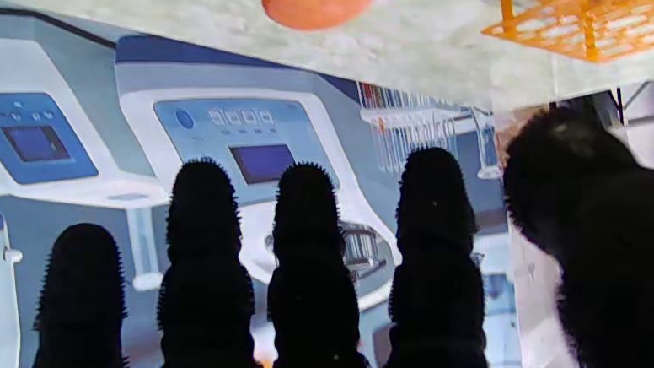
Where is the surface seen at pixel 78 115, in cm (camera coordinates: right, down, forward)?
(-28.6, -7.9, 52.2)

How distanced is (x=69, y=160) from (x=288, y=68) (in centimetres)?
42.3

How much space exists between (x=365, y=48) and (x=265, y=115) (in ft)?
0.839

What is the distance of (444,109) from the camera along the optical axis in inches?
49.60

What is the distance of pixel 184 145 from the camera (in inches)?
24.59

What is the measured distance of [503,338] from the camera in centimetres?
128.6

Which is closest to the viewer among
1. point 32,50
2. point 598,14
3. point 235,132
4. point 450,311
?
point 450,311

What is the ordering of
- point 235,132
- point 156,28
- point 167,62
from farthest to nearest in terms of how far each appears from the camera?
point 235,132 → point 167,62 → point 156,28

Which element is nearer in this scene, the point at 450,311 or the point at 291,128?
the point at 450,311

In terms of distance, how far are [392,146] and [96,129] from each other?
2.240 feet

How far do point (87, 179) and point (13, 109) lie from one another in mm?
102

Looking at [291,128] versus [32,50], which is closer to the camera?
[32,50]

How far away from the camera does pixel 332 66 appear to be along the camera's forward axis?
1.966 ft

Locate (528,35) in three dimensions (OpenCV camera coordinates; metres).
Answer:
(0.172, -0.127, 0.406)

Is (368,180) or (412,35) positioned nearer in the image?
(412,35)

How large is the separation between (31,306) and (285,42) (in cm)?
38.2

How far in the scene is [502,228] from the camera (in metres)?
1.313

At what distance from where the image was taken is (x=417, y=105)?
1.192 m

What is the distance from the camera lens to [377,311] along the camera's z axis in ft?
2.958

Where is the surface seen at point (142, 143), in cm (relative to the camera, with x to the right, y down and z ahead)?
(-23.5, -5.1, 57.9)

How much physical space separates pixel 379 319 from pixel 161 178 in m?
0.524

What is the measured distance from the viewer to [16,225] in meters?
0.456

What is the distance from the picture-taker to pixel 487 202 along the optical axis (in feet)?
4.251
